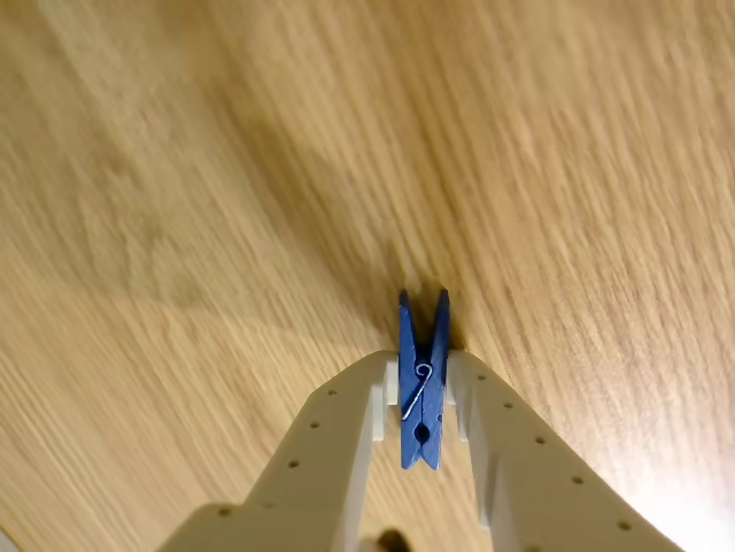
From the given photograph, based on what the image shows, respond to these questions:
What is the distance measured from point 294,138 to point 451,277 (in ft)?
0.16

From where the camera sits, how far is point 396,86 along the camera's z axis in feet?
0.36

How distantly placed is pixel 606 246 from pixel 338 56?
0.08m

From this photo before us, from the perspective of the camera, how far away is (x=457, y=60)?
0.11 meters

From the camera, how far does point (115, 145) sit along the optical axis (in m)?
0.12

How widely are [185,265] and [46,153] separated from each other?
5.3cm

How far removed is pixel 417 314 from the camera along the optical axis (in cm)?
13.0

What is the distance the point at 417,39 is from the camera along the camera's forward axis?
105 millimetres

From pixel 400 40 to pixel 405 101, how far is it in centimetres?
1.4

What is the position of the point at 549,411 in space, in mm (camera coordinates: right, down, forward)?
(56, 44, 140)

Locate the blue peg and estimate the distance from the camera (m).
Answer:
[419,391], 0.127 m

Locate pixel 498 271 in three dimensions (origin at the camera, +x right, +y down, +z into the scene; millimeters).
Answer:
(35, 3, 124)

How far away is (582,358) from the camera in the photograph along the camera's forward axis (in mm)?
132

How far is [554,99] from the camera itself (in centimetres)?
10.7

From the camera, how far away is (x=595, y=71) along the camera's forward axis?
0.10 meters
